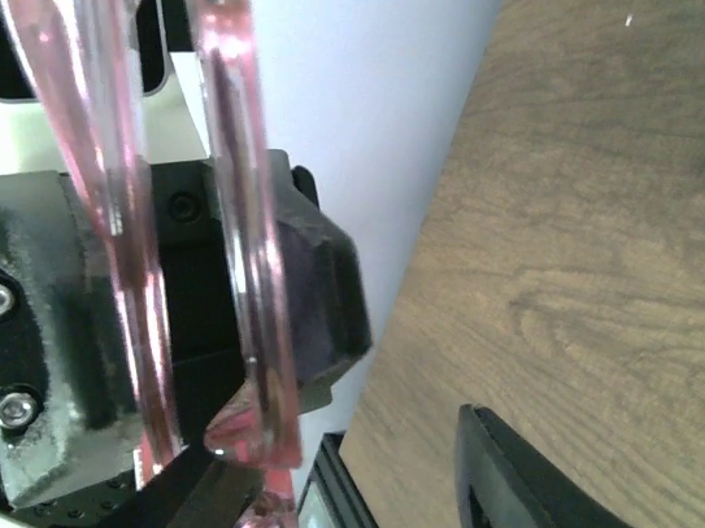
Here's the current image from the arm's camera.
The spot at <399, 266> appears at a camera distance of 71.4cm.
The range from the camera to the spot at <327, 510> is 66.4cm.
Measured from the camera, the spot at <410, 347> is 58.7cm away.
